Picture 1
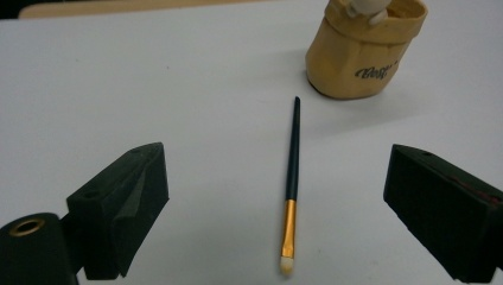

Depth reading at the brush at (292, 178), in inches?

around 7.1in

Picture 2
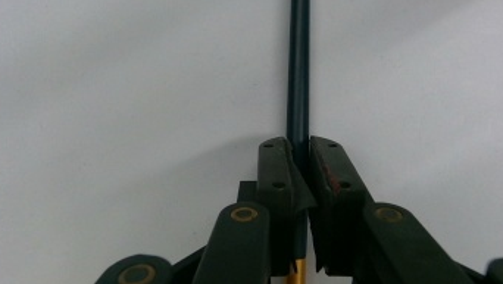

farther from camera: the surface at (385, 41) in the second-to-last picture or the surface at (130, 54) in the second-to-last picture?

the surface at (130, 54) in the second-to-last picture

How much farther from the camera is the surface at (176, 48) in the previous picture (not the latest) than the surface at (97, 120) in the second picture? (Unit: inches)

6.7in

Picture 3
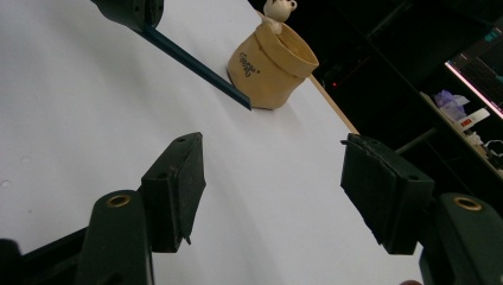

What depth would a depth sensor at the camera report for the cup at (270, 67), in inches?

around 10.4in

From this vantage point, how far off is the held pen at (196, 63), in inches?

around 5.3in

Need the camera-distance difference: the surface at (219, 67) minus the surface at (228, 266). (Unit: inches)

around 6.0in

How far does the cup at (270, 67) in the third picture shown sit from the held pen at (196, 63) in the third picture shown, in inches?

around 5.6in

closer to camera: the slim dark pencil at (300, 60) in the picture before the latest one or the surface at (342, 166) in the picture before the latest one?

the surface at (342, 166) in the picture before the latest one

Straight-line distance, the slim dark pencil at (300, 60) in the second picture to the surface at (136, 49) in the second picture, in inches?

around 2.2in

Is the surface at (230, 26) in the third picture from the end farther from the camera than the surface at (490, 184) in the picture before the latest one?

yes

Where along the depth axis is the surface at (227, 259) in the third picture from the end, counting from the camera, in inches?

around 5.7in

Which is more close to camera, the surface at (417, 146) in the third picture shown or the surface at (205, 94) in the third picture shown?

the surface at (205, 94) in the third picture shown

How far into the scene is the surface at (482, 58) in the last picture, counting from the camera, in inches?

around 50.4in

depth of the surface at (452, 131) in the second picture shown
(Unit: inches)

around 4.1in

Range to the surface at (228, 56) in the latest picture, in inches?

around 13.5in

